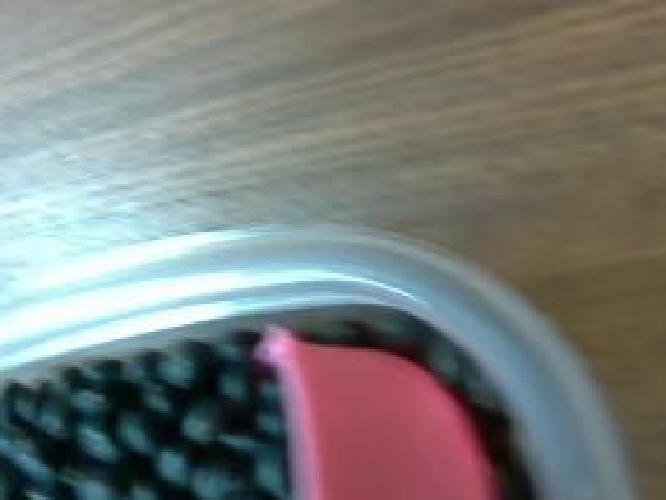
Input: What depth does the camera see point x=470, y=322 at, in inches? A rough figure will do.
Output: Maybe 4 in.
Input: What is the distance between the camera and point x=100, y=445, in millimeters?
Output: Its depth is about 153 mm.
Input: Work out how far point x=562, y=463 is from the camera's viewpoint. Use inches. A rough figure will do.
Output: Depth: 4 in.
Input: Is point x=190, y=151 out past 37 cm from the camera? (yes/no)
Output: no
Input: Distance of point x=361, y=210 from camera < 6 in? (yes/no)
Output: no
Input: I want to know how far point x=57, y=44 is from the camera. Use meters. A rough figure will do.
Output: I'd say 0.24 m.
